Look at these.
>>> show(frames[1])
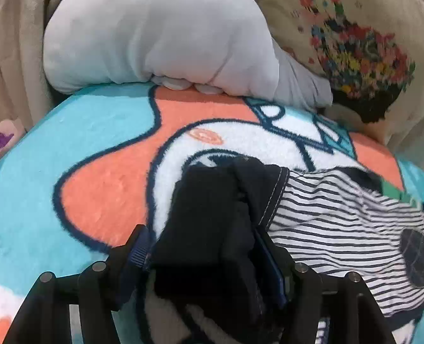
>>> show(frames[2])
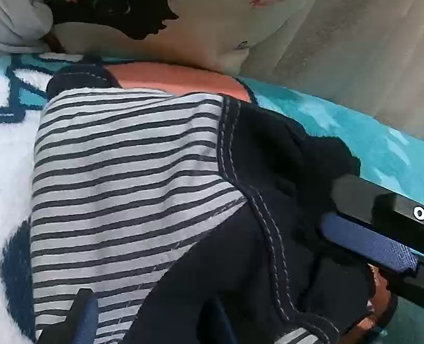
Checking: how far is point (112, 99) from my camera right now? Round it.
14 cm

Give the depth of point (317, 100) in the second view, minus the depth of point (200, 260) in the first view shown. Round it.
27 cm

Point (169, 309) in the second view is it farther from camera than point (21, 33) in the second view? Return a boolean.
false

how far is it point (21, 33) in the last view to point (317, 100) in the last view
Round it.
32 cm

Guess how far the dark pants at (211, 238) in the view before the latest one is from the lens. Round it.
10 cm

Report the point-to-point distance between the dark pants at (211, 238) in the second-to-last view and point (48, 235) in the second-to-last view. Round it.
11 cm

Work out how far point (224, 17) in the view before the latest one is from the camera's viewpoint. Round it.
17 cm

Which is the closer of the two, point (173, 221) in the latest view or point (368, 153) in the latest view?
point (173, 221) in the latest view

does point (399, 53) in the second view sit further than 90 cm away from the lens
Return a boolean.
false

